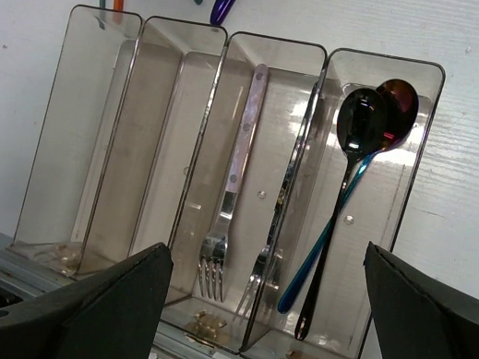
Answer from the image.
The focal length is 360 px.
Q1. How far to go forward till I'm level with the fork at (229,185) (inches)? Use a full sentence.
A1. Ignoring sideways offset, the fork at (229,185) is ahead of the fingertips along the tool axis by 5.4 in.

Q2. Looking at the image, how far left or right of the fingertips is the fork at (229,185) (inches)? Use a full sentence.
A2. Laterally, the fork at (229,185) lies away from the gripper tips by 1.6 in left.

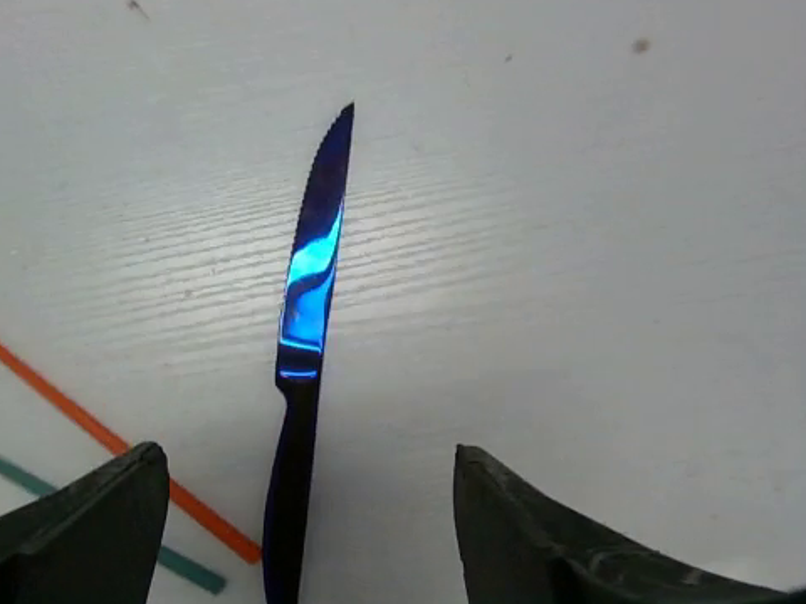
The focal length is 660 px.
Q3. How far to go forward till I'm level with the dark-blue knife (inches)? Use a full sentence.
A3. Ignoring sideways offset, the dark-blue knife is ahead of the fingertips along the tool axis by 3.8 in.

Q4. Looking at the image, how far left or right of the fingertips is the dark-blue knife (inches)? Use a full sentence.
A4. Laterally, the dark-blue knife lies away from the gripper tips by 0.3 in left.

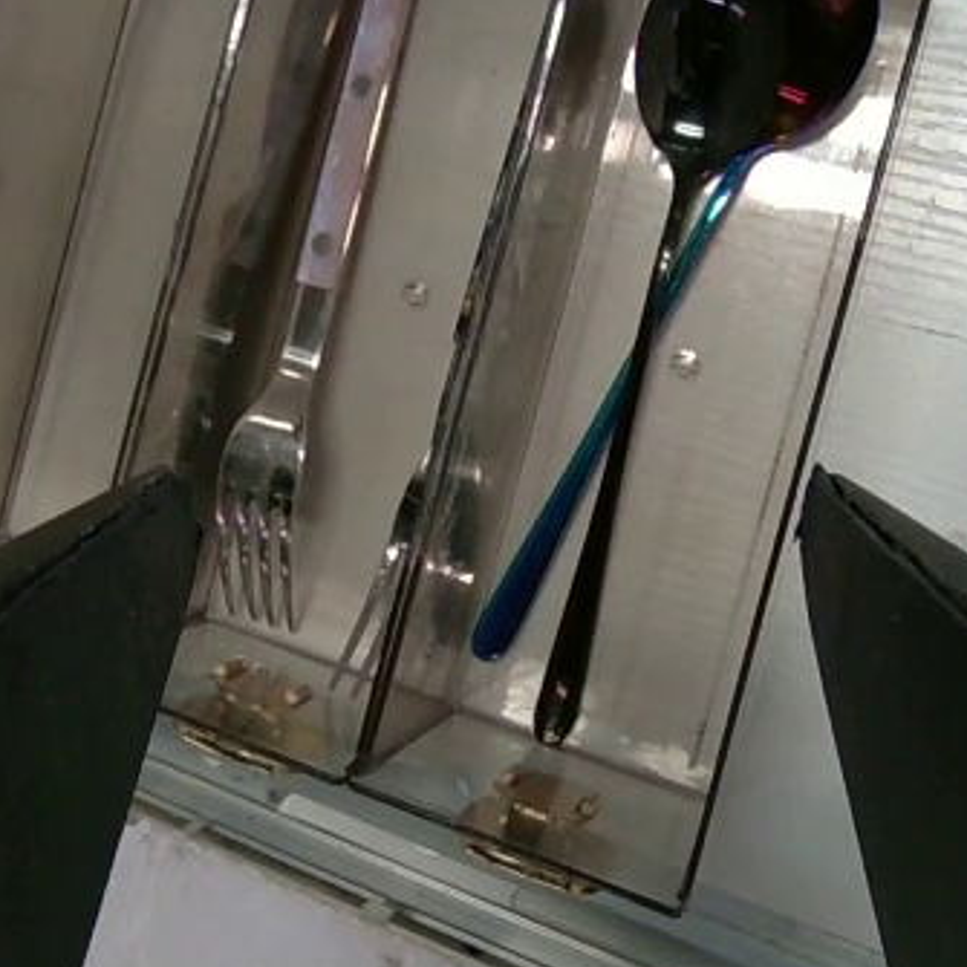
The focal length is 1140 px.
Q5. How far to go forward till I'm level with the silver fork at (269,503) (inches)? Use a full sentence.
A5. Ignoring sideways offset, the silver fork at (269,503) is ahead of the fingertips along the tool axis by 3.6 in.

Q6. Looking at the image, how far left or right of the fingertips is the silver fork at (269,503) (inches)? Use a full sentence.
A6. Laterally, the silver fork at (269,503) lies away from the gripper tips by 2.8 in left.

